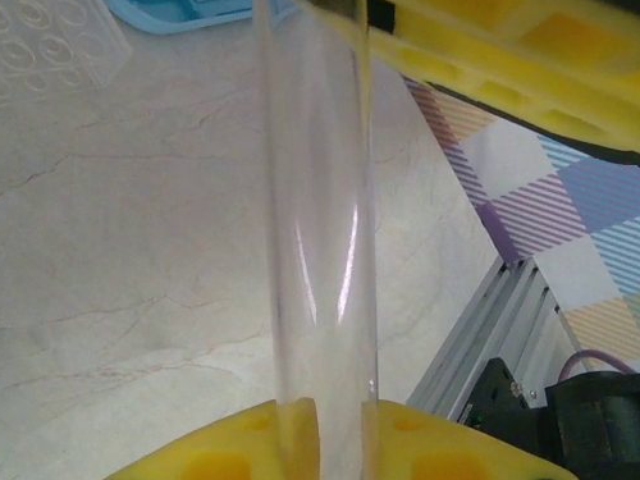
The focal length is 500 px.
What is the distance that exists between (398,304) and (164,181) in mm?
210

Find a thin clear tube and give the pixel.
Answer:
(324,159)

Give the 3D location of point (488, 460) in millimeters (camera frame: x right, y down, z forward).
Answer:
(23, 30, 68)

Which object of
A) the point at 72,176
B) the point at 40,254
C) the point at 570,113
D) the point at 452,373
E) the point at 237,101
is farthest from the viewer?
the point at 452,373

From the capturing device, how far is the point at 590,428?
31.2cm

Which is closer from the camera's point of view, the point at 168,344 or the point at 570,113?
the point at 570,113

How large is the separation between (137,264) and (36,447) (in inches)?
3.69

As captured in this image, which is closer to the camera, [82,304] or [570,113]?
[570,113]

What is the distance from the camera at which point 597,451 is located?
30.5cm

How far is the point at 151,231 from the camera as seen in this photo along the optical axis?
272mm

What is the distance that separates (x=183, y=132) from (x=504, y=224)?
472mm

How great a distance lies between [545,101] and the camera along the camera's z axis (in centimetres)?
7.1

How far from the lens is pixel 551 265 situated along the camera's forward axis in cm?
63.8

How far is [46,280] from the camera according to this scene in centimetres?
22.6

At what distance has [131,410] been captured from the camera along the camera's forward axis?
0.761 ft

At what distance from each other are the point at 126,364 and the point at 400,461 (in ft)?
0.657

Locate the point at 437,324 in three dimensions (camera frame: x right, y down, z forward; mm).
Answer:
(102, 73, 436)

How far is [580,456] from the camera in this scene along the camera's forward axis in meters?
0.310
